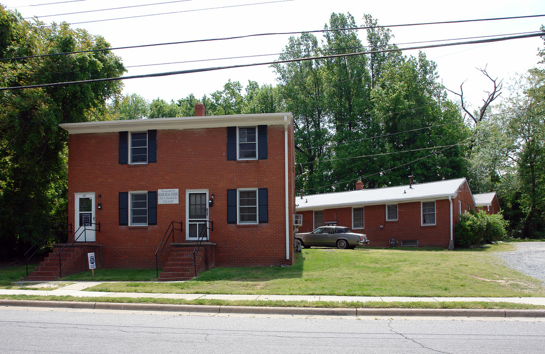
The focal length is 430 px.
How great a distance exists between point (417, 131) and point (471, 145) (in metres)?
14.1

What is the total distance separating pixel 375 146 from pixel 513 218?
1711cm

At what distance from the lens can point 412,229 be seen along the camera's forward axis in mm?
27266

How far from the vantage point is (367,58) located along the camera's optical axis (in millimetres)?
49719

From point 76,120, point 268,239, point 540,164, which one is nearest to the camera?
point 268,239

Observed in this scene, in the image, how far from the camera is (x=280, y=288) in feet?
40.4

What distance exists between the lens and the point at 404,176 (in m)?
42.6

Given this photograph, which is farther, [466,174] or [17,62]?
[466,174]

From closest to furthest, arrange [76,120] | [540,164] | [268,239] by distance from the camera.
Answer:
[268,239]
[76,120]
[540,164]

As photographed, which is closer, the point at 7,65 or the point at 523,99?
the point at 7,65

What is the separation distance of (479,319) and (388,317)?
72.5 inches

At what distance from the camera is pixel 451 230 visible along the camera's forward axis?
25.5m

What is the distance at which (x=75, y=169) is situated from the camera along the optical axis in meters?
18.5

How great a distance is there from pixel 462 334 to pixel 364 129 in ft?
132

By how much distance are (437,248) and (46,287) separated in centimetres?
2085

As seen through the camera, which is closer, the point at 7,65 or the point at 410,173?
the point at 7,65

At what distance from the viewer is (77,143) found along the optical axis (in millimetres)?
18578

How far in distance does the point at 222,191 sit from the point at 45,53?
32.6ft

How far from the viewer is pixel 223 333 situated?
782cm

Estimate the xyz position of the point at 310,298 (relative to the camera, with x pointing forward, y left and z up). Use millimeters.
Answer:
(10711, -954, -3047)

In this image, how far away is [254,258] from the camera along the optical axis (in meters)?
17.1

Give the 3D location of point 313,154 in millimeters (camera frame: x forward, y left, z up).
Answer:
(48844, -4744, 2611)

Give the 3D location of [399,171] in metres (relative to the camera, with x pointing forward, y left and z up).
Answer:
(42.75, -12.70, 0.52)
